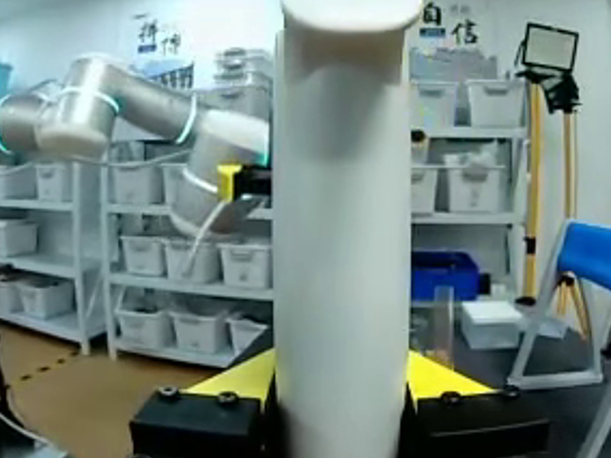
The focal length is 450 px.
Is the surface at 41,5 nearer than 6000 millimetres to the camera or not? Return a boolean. true
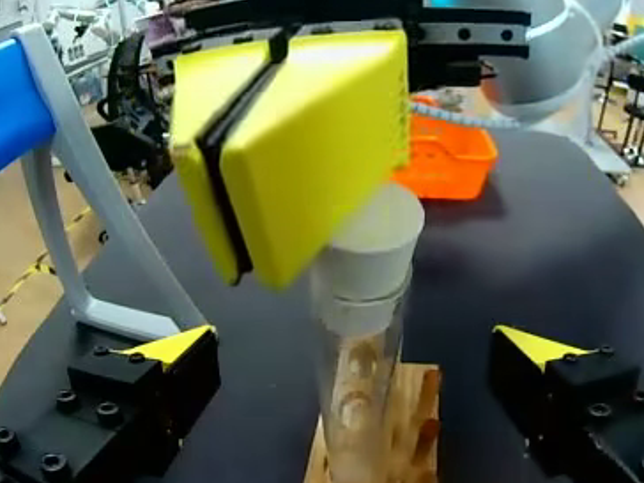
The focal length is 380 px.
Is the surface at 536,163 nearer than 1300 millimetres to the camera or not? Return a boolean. true
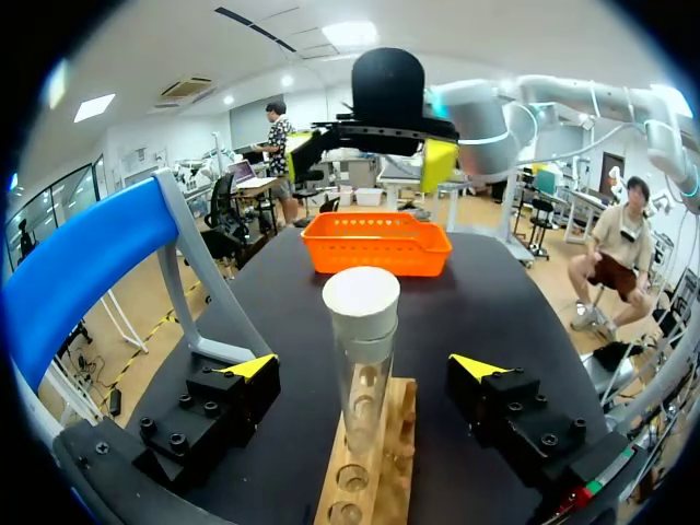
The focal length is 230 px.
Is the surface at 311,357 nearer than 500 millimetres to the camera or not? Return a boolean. true
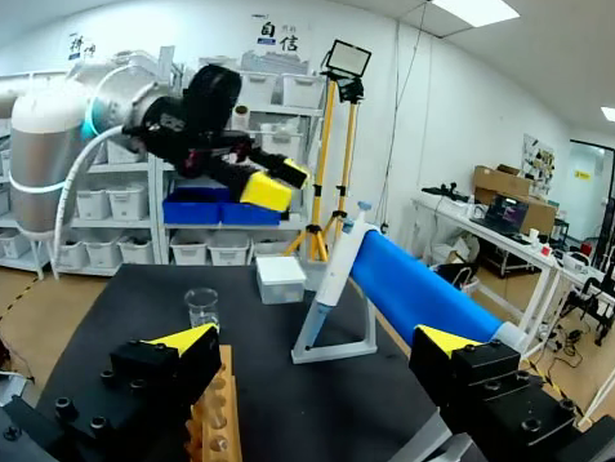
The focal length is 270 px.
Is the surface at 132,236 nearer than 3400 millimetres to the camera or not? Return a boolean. true
